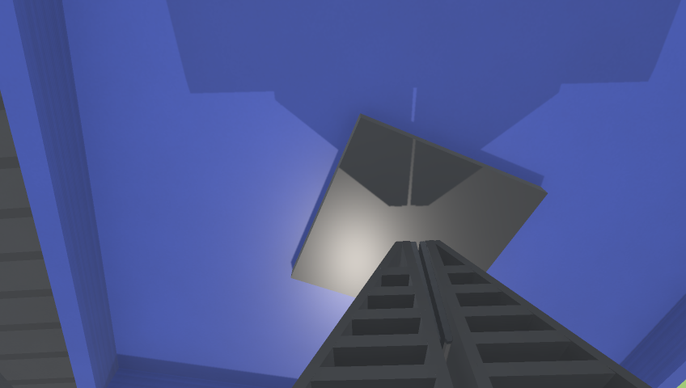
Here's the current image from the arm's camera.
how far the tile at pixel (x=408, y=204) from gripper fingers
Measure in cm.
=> about 1.8 cm
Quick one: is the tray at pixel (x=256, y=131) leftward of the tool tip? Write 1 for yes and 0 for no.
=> 1
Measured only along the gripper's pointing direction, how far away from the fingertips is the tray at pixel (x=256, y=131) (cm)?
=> about 2.6 cm
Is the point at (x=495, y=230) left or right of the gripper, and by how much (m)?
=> right 0.031 m
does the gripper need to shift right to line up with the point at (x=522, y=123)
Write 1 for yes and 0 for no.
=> 1
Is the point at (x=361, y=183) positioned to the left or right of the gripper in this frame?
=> left
